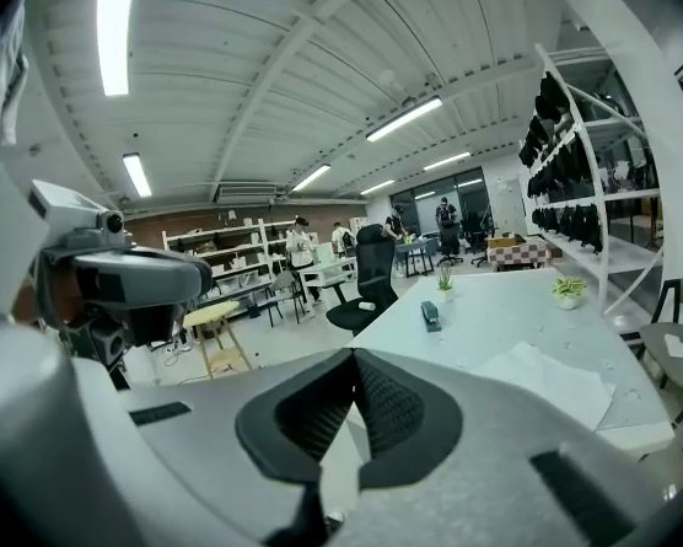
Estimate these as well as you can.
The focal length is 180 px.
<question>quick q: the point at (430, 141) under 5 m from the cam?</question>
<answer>Yes</answer>
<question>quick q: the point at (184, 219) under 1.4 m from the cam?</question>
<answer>No</answer>
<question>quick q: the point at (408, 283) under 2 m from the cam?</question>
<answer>No</answer>
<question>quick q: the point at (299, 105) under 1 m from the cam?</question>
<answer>No</answer>
